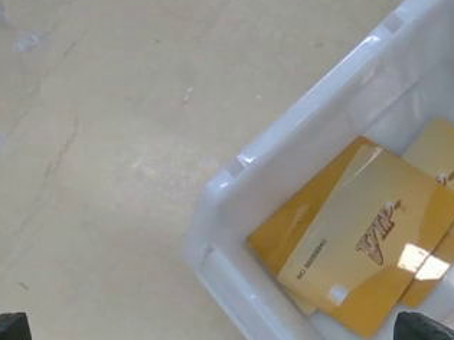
### Is the width of the tan card seen at (389, 212) greater than 3.1 centimetres?
Yes.

### Does the tan card seen at (389, 212) have to move left or right to be centred horizontally in the picture?
Left.

